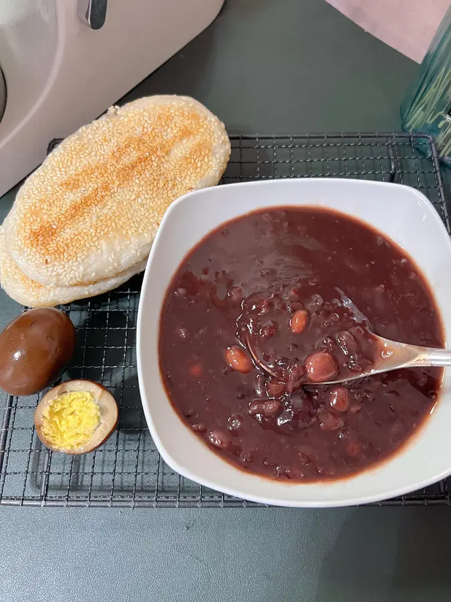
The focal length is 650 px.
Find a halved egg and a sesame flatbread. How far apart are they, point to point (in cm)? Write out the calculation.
Halved egg: at (76, 417), depth ≈ 36.5 cm
Sesame flatbread: at (113, 190), depth ≈ 37.9 cm
Offset across the image ≈ 13.0 cm
Depth offset = 37.9 - 36.5 = 1.4 cm
Total distance = sqrt(offset across the image^2 + depth offset^2) = sqrt(13.0^2 + 1.4^2) = 13.1 cm
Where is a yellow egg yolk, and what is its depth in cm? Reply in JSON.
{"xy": [71, 420], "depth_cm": 36.6}
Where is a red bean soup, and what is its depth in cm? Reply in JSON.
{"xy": [297, 344], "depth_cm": 34.3}
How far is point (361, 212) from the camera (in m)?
0.37
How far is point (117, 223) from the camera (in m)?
0.38
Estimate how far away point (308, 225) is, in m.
0.37
